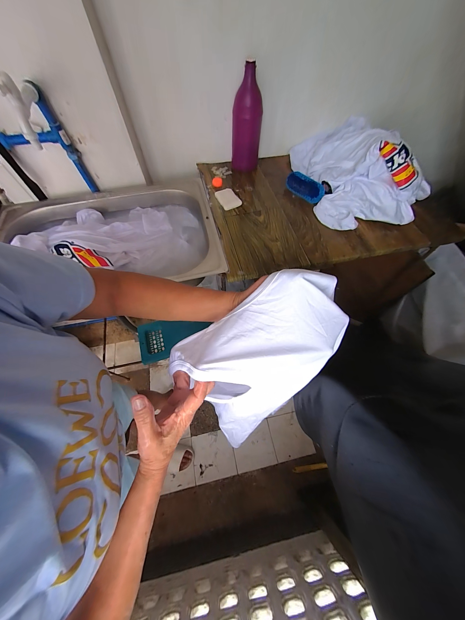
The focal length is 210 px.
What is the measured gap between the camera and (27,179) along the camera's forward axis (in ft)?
1.933

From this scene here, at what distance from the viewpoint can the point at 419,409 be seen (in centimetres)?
33.2

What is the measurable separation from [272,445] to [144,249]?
1.075m

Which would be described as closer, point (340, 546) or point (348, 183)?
point (348, 183)

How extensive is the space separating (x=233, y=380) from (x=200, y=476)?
99.9 centimetres

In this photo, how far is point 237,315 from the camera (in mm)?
307

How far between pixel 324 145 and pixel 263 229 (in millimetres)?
393

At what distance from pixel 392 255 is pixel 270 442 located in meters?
1.004

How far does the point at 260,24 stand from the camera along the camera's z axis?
0.459 meters

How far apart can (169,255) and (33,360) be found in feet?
1.582

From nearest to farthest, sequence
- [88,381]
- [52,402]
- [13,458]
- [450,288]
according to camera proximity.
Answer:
[13,458]
[52,402]
[88,381]
[450,288]

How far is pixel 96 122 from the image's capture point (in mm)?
536

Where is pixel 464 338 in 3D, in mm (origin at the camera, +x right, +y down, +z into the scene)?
(774, 97, 701)

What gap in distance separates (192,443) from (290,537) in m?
0.535

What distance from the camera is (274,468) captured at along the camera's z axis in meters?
1.007

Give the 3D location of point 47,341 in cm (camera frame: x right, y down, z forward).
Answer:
(-17.8, 3.0, 20.2)

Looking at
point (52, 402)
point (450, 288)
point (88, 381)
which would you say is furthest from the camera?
point (450, 288)

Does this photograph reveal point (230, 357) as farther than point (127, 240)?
No

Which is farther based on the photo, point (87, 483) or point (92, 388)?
point (92, 388)

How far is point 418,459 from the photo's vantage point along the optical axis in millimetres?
307

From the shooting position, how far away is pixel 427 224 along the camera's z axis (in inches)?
24.36

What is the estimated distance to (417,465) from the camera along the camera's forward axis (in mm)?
305

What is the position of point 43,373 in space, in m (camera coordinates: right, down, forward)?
(-0.170, 0.057, 0.190)
